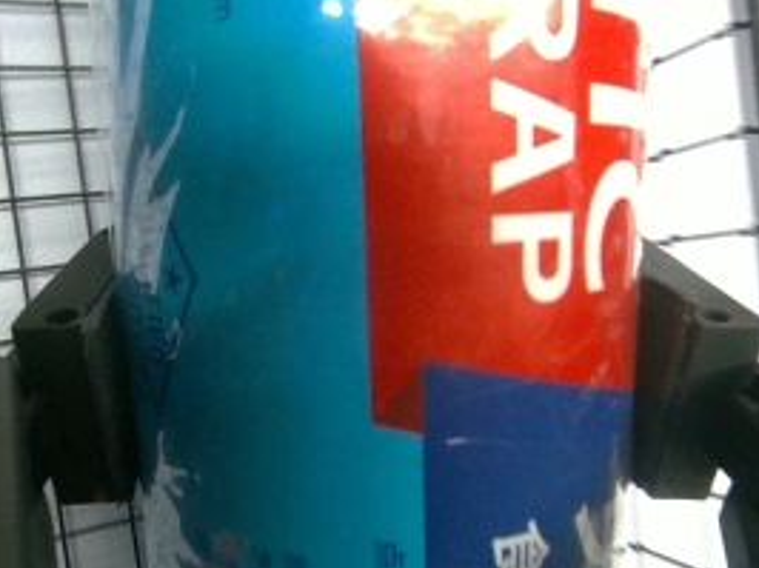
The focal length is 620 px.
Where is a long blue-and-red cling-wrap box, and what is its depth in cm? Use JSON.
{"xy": [380, 124], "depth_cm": 5.5}
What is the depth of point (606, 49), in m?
0.06
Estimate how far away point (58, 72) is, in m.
0.12
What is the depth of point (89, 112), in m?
0.12
